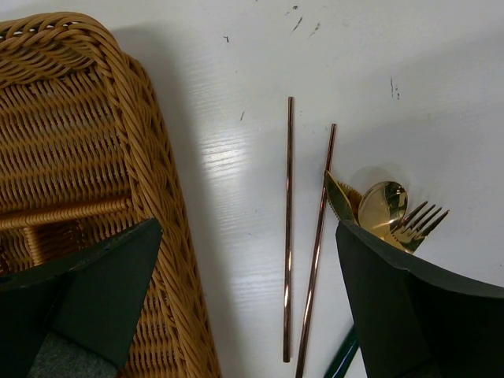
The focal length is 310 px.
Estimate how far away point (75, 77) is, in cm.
24.4
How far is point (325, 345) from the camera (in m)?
0.272
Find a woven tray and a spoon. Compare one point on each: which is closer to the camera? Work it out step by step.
Woven tray: at (88, 169), depth ≈ 26.3 cm
Spoon: at (383, 204), depth ≈ 21.5 cm
Compare the depths: 21.5 < 26.3
Closer to the camera: spoon
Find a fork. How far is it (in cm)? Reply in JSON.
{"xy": [412, 231], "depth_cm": 24.3}
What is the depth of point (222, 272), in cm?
27.2
